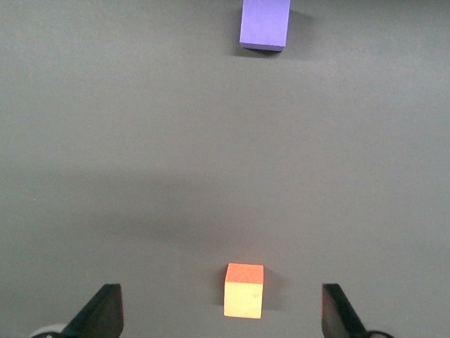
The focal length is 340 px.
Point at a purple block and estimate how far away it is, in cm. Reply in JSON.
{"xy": [265, 15], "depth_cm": 44.4}
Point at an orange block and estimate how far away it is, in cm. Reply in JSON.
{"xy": [244, 277], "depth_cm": 55.5}
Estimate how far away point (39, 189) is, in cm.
58.8
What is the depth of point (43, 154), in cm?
57.2
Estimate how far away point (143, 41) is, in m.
0.517
